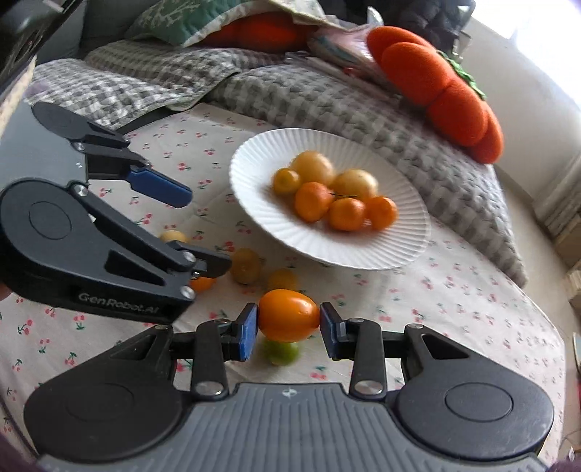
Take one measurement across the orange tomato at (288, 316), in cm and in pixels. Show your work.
Physical size ≈ 2.7 cm
Endpoints: (288, 290), (288, 342)
Apparent size = 342 - 290 = 52 px
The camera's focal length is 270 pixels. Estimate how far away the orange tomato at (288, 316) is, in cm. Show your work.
Distance = focal length · physical size / apparent size = 270 · 2.7 / 52 = 14.0 cm
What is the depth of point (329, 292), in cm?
23.0
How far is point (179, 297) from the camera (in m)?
0.10
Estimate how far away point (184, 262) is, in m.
0.12
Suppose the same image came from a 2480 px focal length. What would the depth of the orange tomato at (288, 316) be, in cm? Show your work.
Distance = focal length · physical size / apparent size = 2480 · 2.7 / 52 = 128.8 cm
